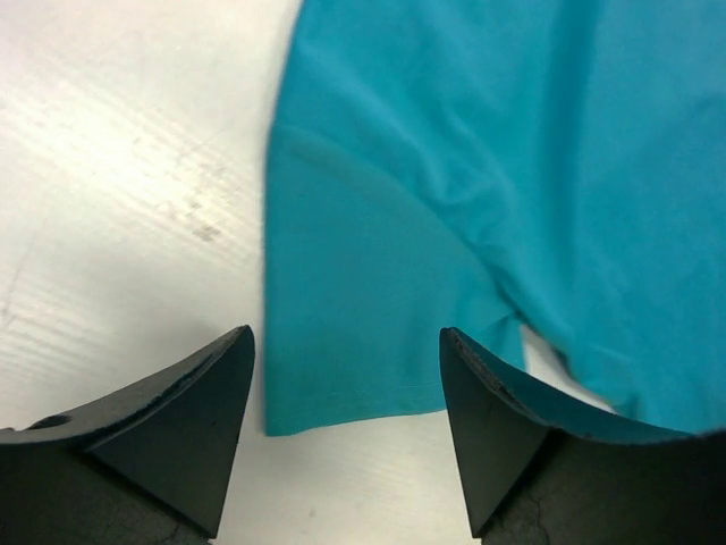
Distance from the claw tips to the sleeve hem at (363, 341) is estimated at 7.4 cm.
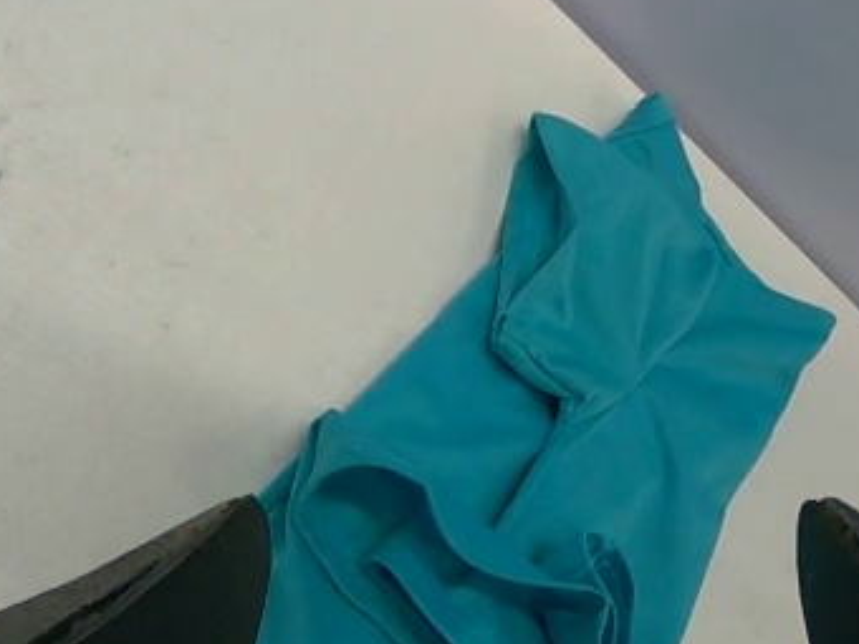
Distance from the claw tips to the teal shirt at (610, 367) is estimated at 30.5 cm.
